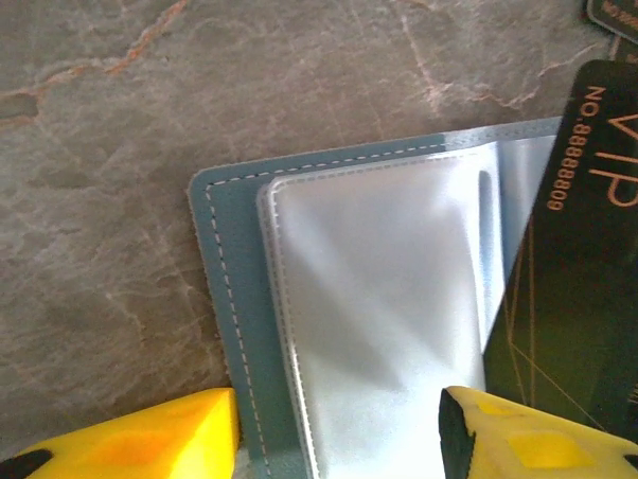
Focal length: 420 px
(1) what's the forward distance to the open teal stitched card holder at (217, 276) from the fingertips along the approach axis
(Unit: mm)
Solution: Around 6 mm forward.
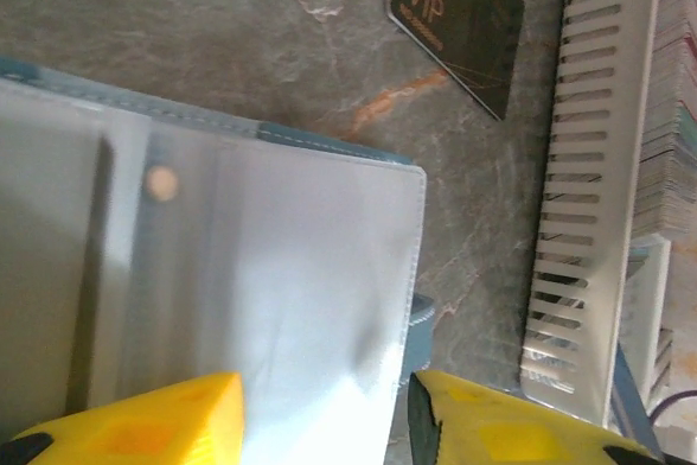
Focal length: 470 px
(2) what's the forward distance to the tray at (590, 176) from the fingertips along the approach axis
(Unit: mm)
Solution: Around 134 mm forward.
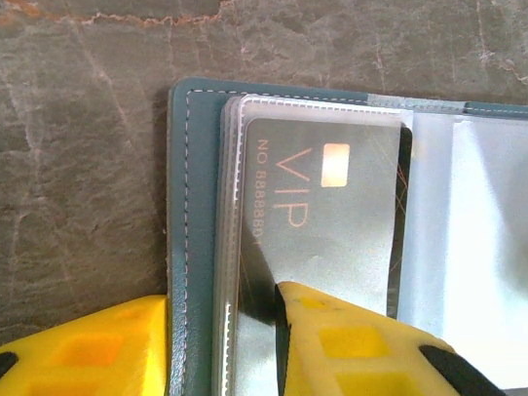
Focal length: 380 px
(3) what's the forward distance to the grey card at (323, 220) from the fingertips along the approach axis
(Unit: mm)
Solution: Around 13 mm forward.
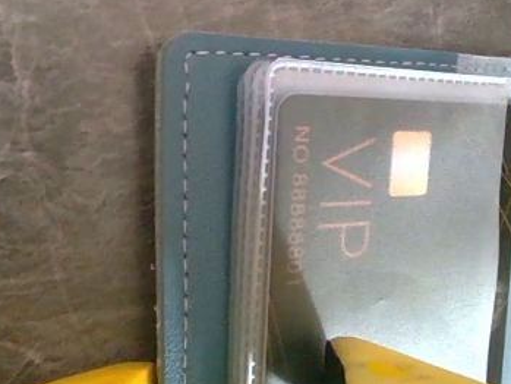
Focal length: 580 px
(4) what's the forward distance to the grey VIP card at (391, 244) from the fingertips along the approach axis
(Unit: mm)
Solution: Around 14 mm forward.
